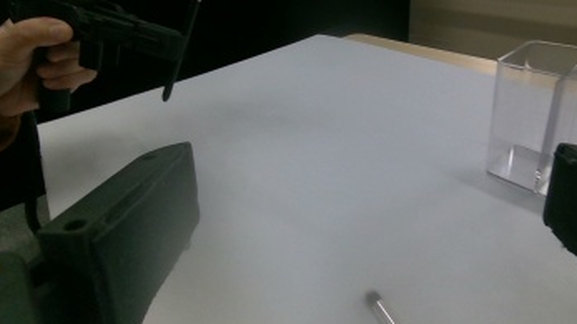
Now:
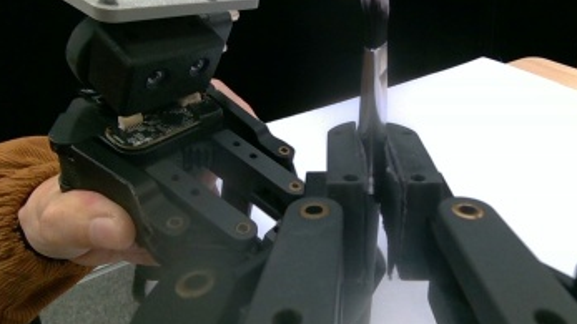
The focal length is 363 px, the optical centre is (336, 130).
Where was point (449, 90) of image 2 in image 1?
[291, 56]
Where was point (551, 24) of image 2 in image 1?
[383, 22]
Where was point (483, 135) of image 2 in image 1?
[312, 76]
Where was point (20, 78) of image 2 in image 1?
out of view
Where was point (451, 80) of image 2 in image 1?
[293, 50]
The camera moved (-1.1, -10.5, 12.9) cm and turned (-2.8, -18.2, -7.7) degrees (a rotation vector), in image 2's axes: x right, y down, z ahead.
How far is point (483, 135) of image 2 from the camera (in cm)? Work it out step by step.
Same point in image 1: (312, 76)
Lens distortion: small
With the camera's turn undone = (312, 76) rotated by (2.8, 18.2, 7.7) degrees = (438, 61)
Disparity in y = 61 - 135 = -74 px
Pixels from centre = 61 - 130 = -69 px
Depth = (focal length × move down - pixels from centre × move ahead) / disparity = (363 × (-10.5) - (-69) × 12.9) / (-74) = (-3811.5 - (-890.1)) / (-74) = -2921.4 / (-74) = 39.5 cm
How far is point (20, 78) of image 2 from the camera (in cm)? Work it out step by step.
Same point in image 1: out of view, so can't triangulate
Depth by eye ≈ 76.2 cm
